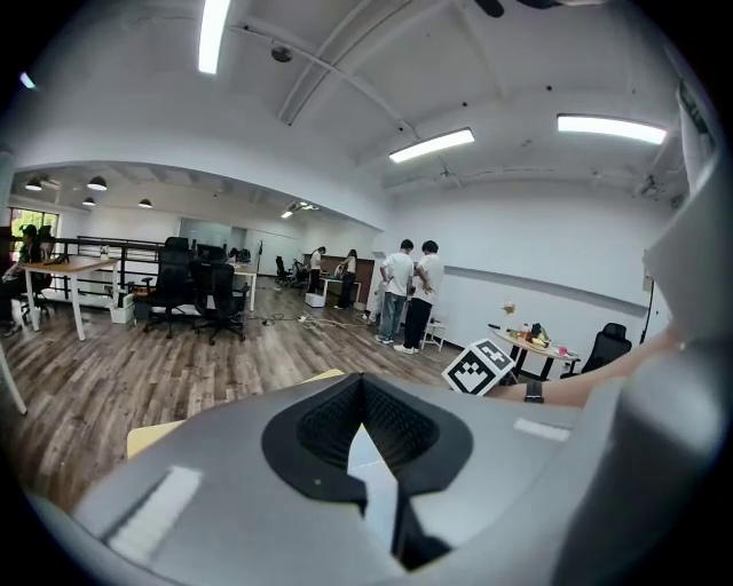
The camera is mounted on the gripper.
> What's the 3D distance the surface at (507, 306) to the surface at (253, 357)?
8.9 feet
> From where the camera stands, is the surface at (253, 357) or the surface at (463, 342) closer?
the surface at (253, 357)
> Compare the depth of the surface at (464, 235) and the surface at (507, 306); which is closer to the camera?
the surface at (507, 306)
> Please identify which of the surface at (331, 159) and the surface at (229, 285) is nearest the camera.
the surface at (229, 285)
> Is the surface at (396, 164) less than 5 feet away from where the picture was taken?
no
